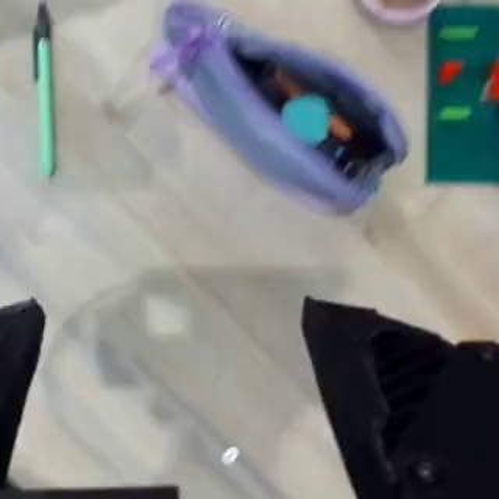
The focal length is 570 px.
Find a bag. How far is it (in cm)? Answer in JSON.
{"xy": [219, 61], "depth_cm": 40.0}
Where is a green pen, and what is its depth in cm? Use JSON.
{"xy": [42, 28], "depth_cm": 48.2}
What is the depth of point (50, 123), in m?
0.486
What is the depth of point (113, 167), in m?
0.497
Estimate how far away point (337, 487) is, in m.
0.521
